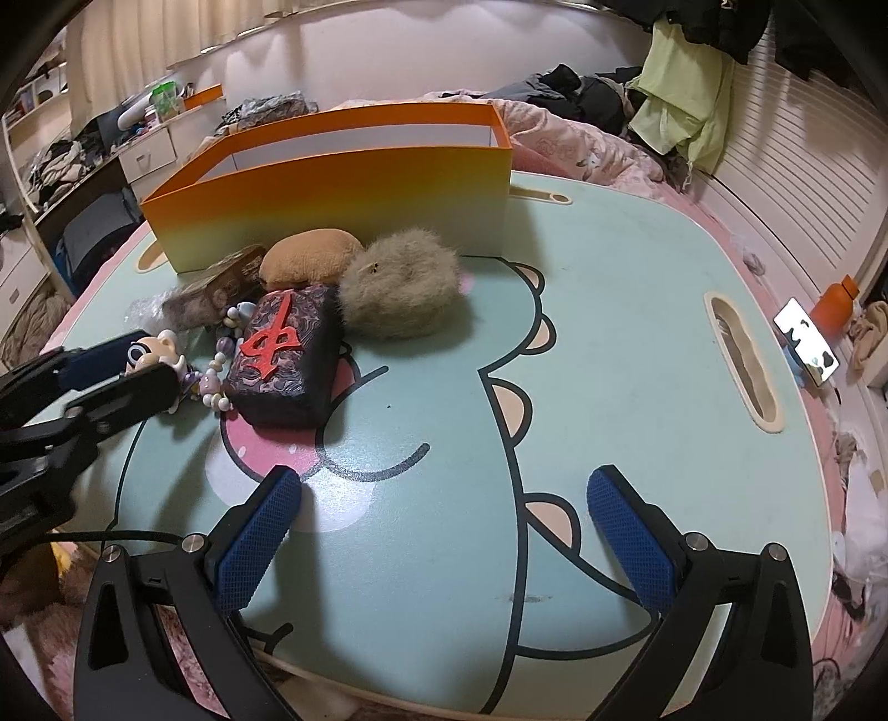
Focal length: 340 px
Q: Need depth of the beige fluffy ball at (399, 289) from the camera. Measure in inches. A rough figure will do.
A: 5 in
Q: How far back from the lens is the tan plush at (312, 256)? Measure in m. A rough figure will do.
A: 0.14 m
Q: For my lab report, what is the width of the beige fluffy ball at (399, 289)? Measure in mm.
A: 49 mm
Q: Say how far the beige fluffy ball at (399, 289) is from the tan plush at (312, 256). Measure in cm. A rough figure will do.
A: 5 cm
